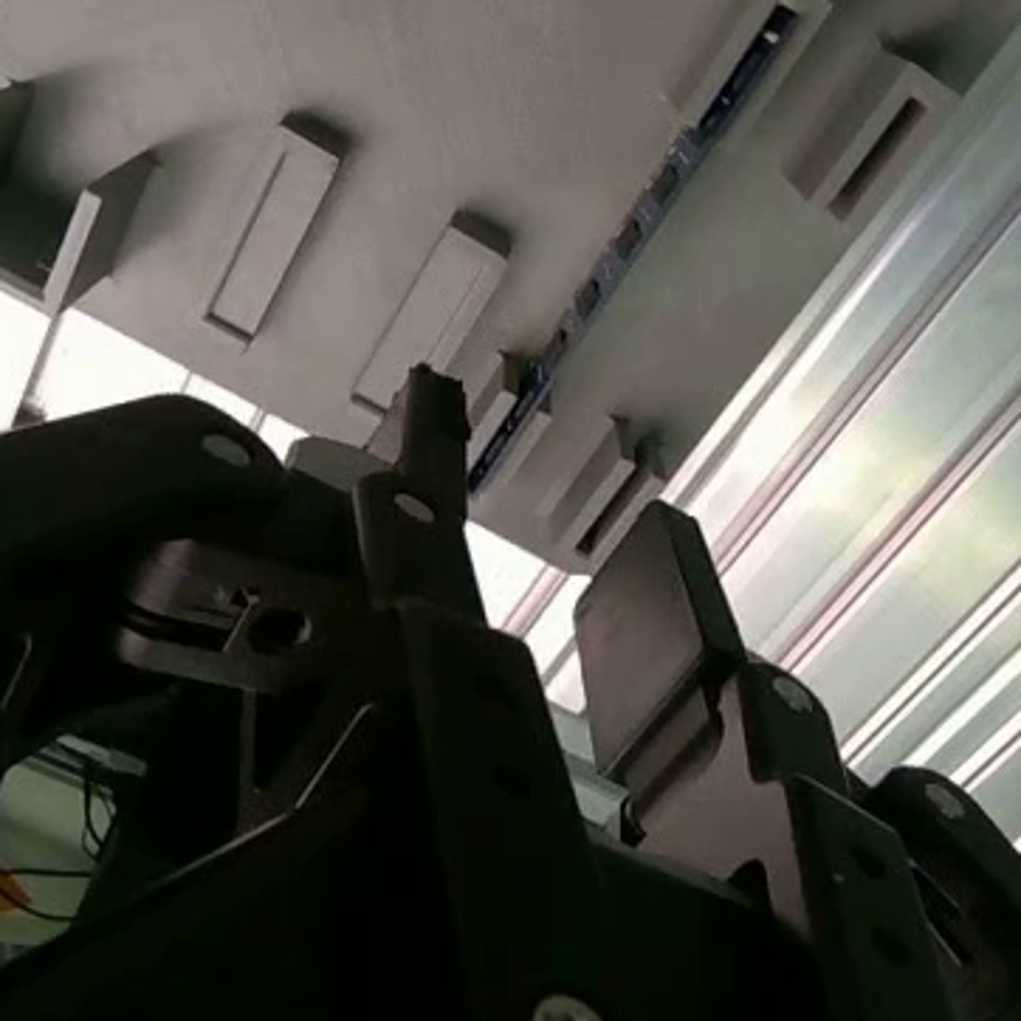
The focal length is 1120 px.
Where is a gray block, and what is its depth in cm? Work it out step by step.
Location: (289, 181)
Edges: (223, 328), (316, 126)
Apparent span = √((316 − 223)² + (328 − 126)²) = 222 px
True span ≈ 5.6 cm
Distance = focal length × true span ÷ apparent span = 1120 × 5.6 ÷ 222 = 28.3 cm
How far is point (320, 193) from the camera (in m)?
0.27
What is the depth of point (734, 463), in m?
0.32
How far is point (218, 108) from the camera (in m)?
0.27
